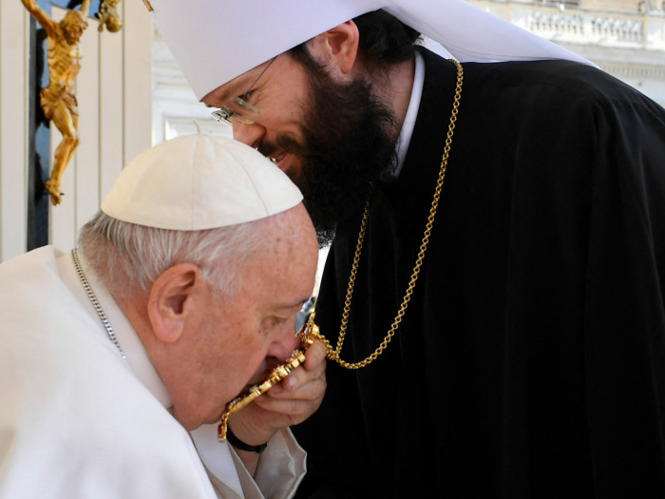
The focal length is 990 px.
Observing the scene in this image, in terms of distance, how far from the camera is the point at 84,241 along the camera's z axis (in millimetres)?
1537

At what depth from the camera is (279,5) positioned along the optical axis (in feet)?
6.53

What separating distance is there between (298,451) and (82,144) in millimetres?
2372

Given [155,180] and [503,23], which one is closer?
[155,180]

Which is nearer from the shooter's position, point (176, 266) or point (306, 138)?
point (176, 266)

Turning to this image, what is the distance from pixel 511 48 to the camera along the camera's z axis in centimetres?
204

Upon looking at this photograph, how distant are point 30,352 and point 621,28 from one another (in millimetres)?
22037

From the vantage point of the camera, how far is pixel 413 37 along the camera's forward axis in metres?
2.02

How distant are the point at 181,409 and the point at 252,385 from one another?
0.14m

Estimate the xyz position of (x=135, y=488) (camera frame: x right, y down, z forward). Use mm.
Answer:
(-245, 296, 1232)

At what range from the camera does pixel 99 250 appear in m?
1.49

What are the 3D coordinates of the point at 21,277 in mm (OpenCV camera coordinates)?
(-457, 40, 1458)

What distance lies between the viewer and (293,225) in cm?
148

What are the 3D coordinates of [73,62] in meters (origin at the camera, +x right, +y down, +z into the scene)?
(-0.98, -0.71, 3.76)

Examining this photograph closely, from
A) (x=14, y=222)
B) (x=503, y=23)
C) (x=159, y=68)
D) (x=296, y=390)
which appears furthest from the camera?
(x=159, y=68)

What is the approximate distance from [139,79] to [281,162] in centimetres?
234

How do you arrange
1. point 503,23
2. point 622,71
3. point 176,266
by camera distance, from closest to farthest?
1. point 176,266
2. point 503,23
3. point 622,71

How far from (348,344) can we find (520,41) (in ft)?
2.37

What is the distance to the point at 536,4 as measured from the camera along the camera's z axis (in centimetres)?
2129

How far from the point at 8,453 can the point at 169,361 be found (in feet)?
1.03

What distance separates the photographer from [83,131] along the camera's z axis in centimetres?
399

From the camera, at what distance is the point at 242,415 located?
1.86 meters

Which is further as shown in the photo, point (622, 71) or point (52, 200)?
point (622, 71)
